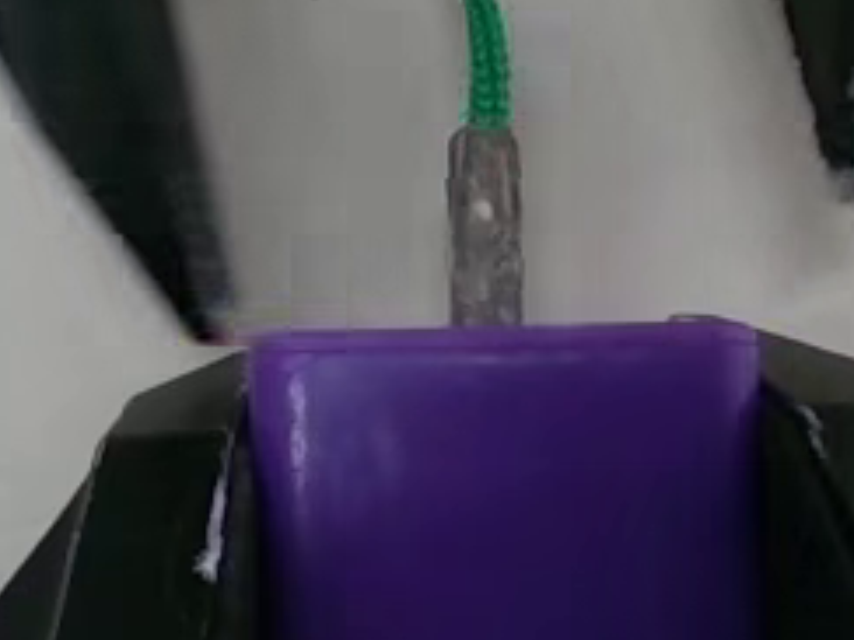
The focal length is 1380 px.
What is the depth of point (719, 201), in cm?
10.6
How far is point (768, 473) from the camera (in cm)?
7.7
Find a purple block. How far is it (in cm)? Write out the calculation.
Location: (505, 515)
Edge pixels: (266, 599), (752, 584)
Apparent span = √((752 - 266)² + (599 - 584)²) = 486 px
True span ≈ 2.7 cm
Distance = focal length · true span / apparent span = 1380 · 2.7 / 486 = 7.7 cm
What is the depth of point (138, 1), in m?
0.08
